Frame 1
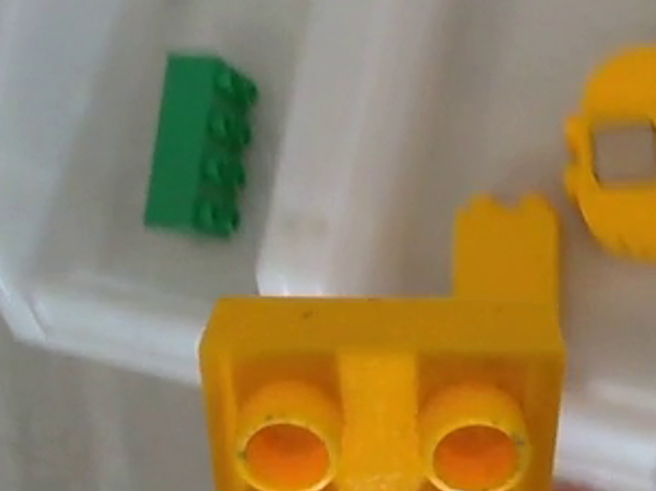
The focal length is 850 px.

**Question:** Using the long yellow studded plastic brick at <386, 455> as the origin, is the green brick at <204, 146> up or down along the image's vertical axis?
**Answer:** up

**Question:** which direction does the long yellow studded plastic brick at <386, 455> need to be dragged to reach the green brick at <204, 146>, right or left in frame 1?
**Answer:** left

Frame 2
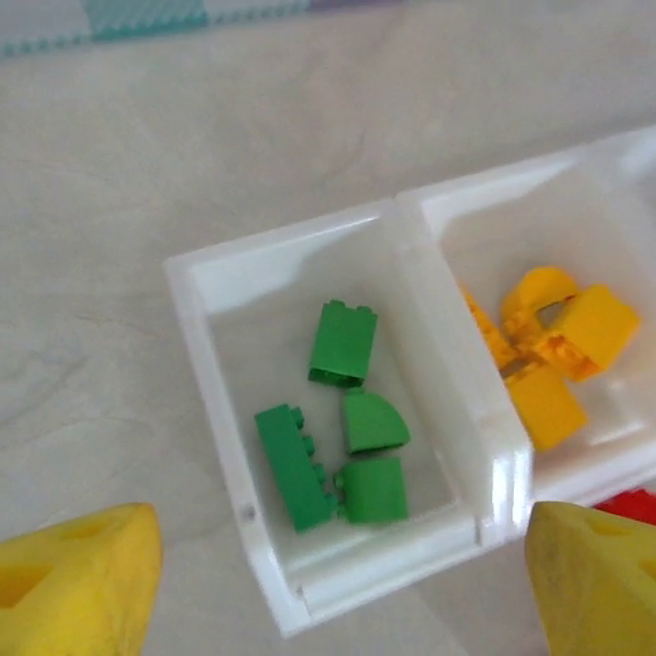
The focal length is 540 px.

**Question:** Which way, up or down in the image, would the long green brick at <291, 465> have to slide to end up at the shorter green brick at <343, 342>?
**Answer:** up

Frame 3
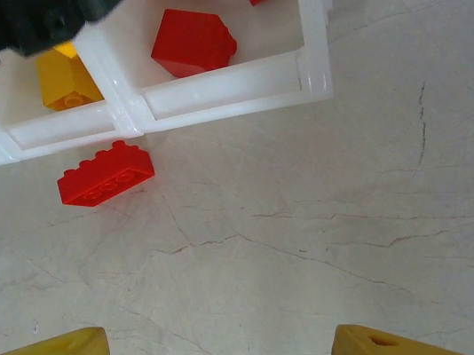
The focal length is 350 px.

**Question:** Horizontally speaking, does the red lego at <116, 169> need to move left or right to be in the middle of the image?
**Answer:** right

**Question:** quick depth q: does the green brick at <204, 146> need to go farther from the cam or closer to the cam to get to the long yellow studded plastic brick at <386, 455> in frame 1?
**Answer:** closer

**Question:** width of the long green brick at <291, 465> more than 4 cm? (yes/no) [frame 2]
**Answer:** no

